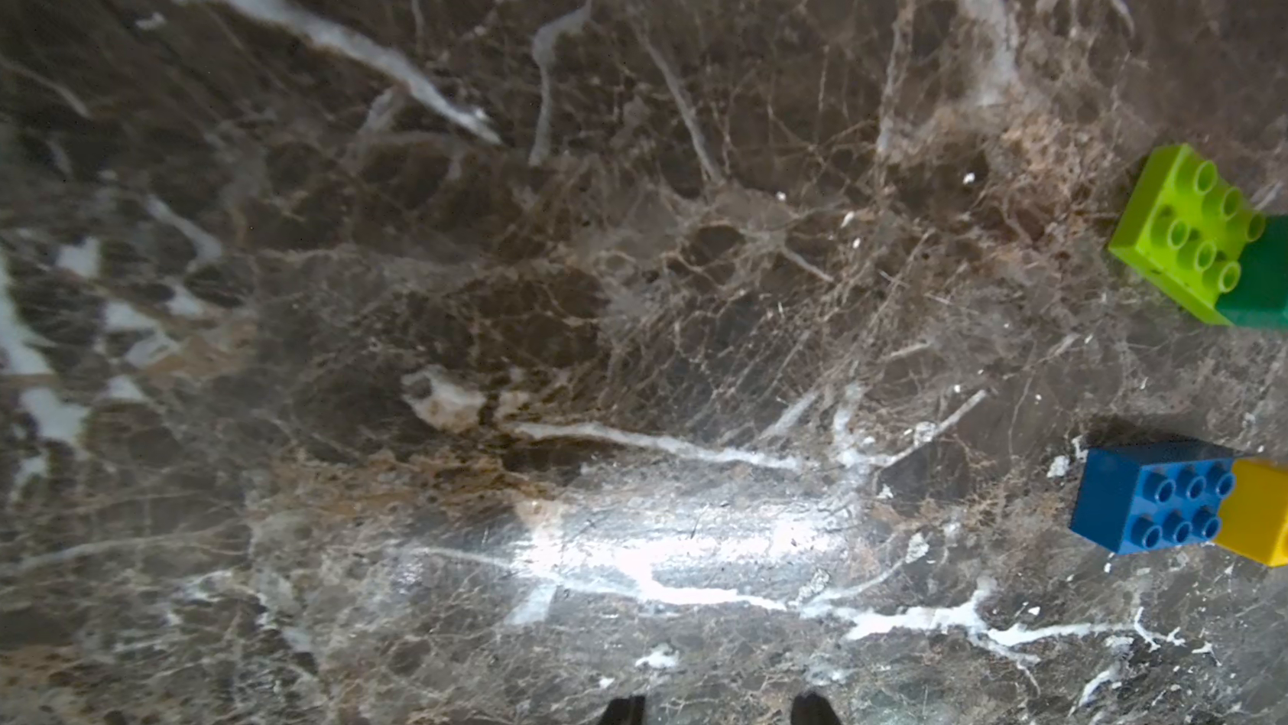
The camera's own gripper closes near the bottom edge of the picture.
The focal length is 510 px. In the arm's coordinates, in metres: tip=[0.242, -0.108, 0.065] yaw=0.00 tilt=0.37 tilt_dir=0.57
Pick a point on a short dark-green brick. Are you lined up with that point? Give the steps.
Short dark-green brick: pixel (1267, 282)
Spot straight below the gripper: (653, 563)
Gap right in the image ≈ 0.196 m
Gap up in the image ≈ 0.072 m
Image right, in the arm's axes = (cos(yaw), sin(yaw)) = (cos(0.00), sin(0.00)) = (1.000, 0.000)
Image up, in the arm's axes = (-sin(yaw), cos(yaw)) = (0.000, 1.000)
Move = gap right × image right + gap up × image up = 0.196 × (1.000, 0.000) + 0.072 × (0.000, 1.000) = (0.196, 0.072) m
Goal = tip + move = (0.242, -0.108) + (0.196, 0.072) = (0.438, -0.036) m
Distance to move = √(0.196² + 0.072²) = 0.209 m
Lined up (within 0.02 m)? 0.209 ≥ 0.02, so no
